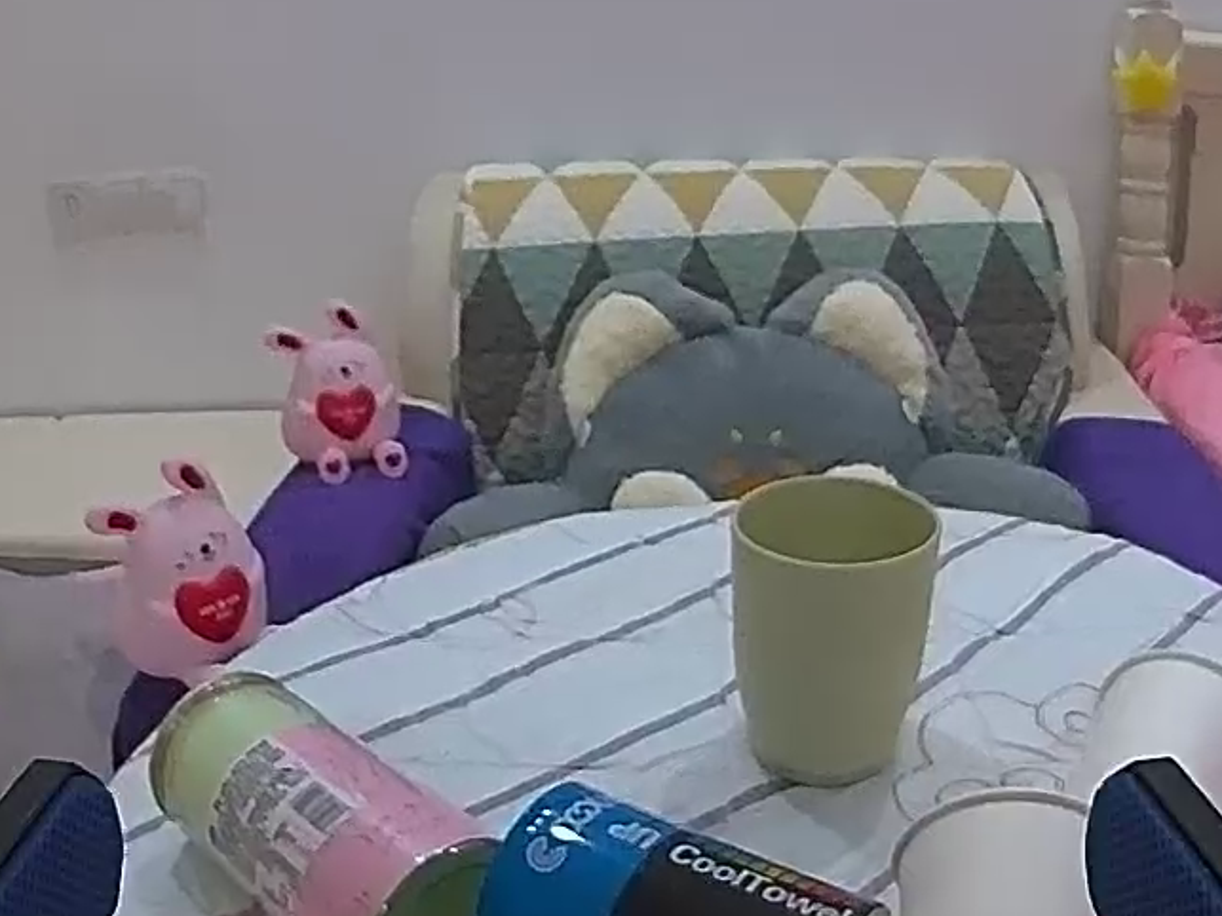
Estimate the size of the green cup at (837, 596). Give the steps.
Actual size ~ 12.3 cm
Opposite edges: (837, 470), (837, 785)
Apparent size = 785 - 470 = 315 px
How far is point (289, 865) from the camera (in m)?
0.327
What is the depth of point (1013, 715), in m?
0.460
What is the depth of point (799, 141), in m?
1.340
